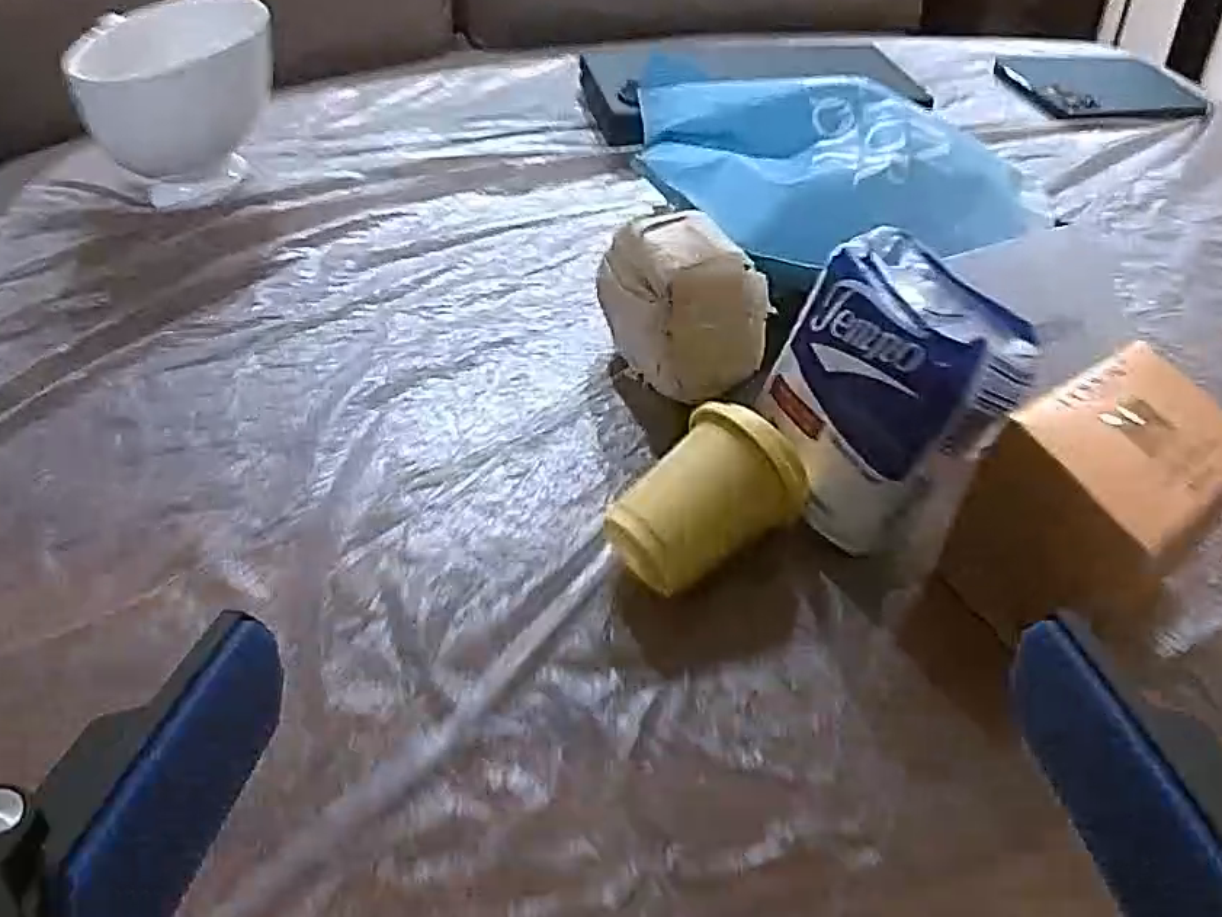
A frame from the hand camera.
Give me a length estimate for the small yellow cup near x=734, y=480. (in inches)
1.8 in
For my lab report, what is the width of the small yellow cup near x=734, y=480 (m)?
0.029 m
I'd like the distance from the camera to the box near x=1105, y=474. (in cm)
16.9 cm
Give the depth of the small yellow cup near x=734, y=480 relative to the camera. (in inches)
8.1 in
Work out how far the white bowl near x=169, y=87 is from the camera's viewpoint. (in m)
0.281 m
